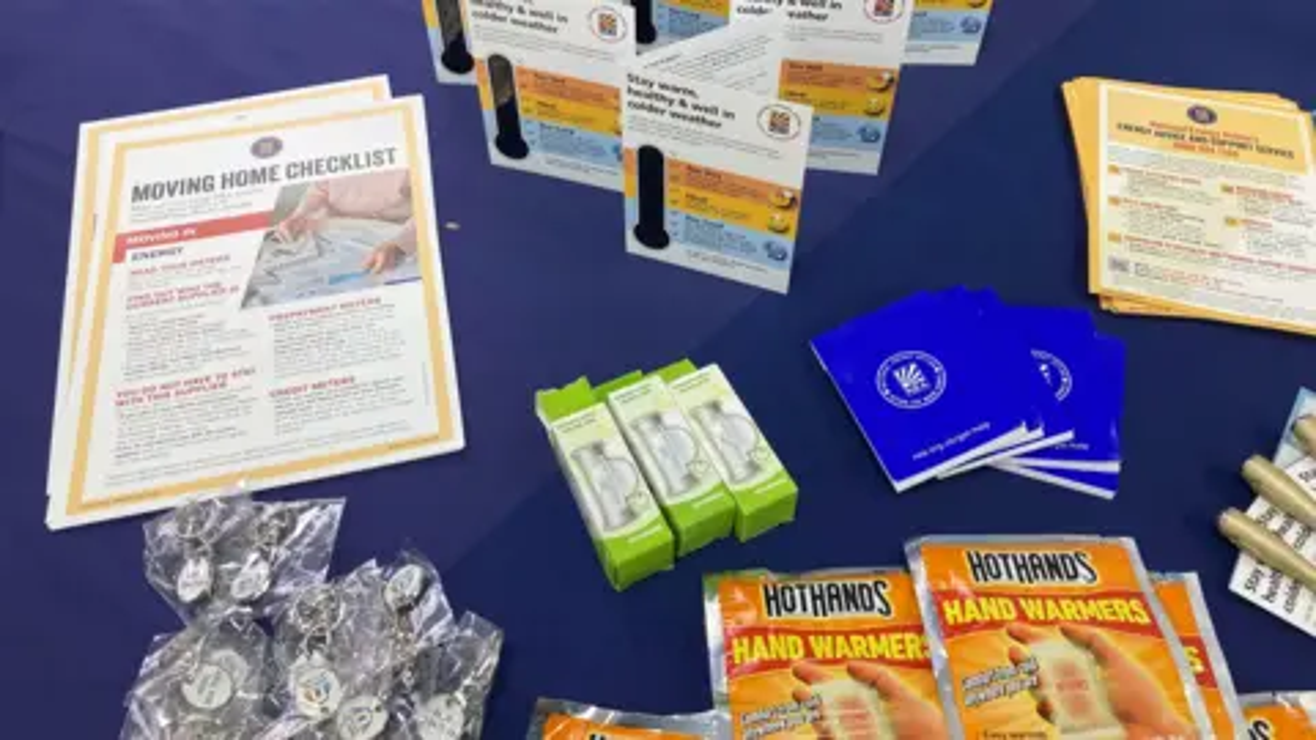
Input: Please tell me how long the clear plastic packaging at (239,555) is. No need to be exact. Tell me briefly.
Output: 10 cm end to end.
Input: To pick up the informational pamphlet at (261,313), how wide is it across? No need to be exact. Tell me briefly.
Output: 24 cm or so.
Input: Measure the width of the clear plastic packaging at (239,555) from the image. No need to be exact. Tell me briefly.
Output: Close to 6 cm.
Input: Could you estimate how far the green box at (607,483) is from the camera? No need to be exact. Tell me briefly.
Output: Looks like 77 cm.
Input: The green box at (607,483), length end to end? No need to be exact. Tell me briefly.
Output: Roughly 10 cm at its longest.
